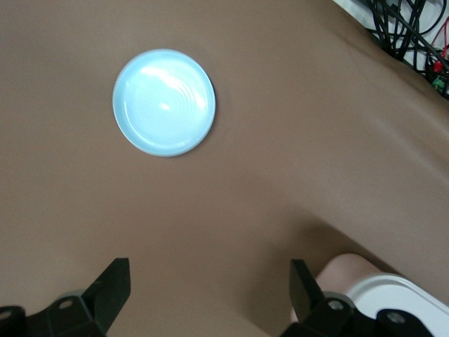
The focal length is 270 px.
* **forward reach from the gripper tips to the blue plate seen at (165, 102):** 34.8 centimetres
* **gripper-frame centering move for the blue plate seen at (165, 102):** left by 10.3 centimetres; up by 15.9 centimetres
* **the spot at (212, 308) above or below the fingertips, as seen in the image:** below
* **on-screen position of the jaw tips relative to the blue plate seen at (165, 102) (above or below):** below
